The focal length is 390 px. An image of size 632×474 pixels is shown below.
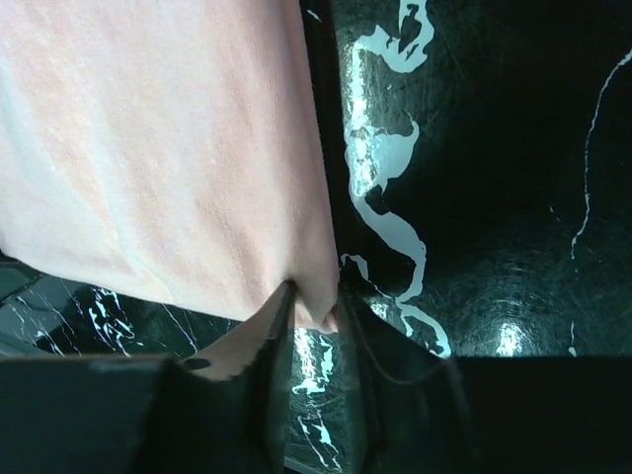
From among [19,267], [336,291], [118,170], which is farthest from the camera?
[19,267]

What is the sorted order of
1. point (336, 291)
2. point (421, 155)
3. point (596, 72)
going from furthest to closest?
point (336, 291) > point (421, 155) > point (596, 72)

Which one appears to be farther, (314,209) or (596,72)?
(314,209)

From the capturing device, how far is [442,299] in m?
0.133

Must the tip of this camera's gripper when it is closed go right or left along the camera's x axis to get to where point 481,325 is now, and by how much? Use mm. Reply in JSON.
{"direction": "right", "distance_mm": 57}

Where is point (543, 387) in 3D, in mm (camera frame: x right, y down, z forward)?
(19, 12, 33)

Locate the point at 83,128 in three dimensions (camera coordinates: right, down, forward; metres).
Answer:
(-0.098, -0.046, 0.158)

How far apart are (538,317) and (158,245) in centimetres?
15.0

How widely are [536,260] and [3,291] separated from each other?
28.7cm

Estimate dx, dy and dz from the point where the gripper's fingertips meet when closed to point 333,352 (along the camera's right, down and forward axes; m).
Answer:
(0.008, 0.030, 0.024)

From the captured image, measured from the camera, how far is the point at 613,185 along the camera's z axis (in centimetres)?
9.4

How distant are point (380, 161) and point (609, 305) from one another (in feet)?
0.253

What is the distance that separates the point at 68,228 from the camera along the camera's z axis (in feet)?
0.642

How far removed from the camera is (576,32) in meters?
0.083

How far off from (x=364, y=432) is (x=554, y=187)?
3.09 inches

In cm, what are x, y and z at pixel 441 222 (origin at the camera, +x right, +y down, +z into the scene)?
(3.8, -0.6, 11.9)

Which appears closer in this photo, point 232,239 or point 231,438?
point 231,438

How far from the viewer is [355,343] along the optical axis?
0.089 metres

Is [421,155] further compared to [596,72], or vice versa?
[421,155]

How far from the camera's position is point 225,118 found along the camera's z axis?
12.4 cm

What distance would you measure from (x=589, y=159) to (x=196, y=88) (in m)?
0.114

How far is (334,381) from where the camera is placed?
7.24 inches

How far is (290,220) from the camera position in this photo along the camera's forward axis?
0.132 meters

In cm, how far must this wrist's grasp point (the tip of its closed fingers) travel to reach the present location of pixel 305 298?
0.6

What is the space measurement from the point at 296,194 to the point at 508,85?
6.6 cm

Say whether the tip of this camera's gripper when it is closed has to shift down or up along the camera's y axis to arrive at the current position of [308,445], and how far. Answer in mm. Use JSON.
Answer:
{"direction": "down", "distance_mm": 101}

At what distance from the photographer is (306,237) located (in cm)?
13.2
